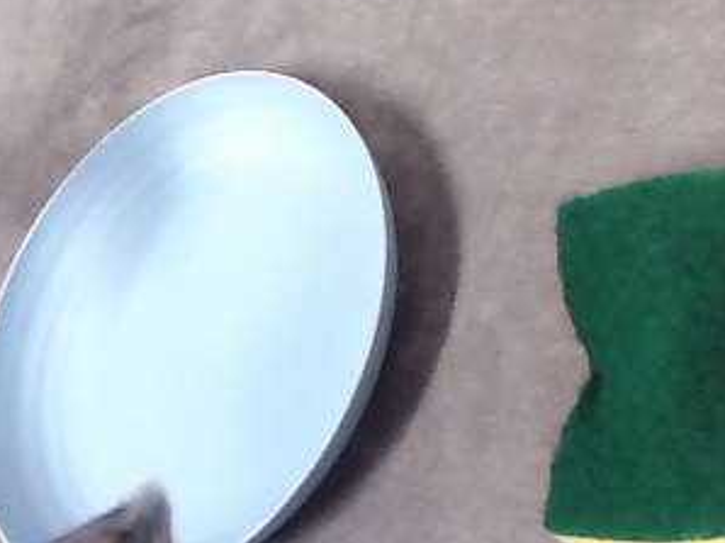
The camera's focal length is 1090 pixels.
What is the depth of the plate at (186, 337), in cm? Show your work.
Physical size ≈ 16.0 cm
Edges: (148, 484), (252, 70)
Size in pixels = √((252 - 148)² + (484 - 70)²) = 427 px
Depth = focal length × physical size / size in pixels = 1090 × 16.0 / 427 = 40.8 cm
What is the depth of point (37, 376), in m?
0.45
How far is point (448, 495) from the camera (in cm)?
34.5
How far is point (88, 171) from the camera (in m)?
0.47
